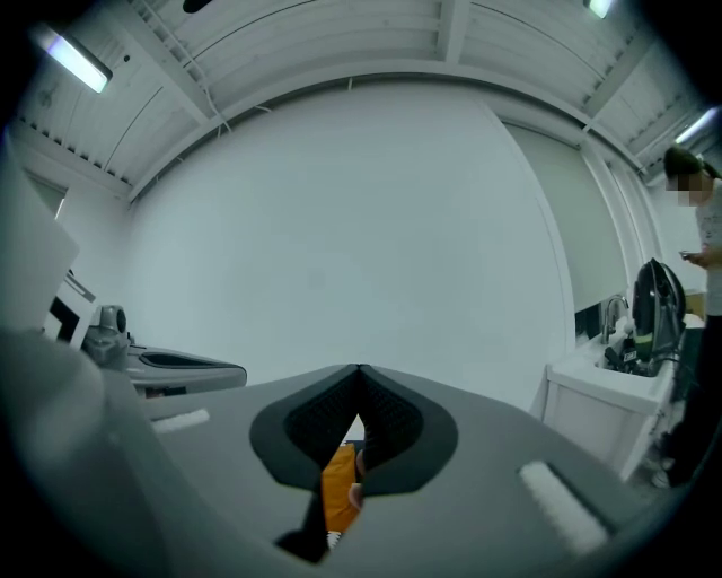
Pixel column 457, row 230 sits 598 millimeters from the camera.
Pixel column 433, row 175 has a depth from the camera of 642 millimeters.
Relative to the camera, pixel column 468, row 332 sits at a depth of 544 millimeters.
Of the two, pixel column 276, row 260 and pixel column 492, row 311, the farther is pixel column 276, row 260.
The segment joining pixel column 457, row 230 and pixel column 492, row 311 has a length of 332 millimeters.
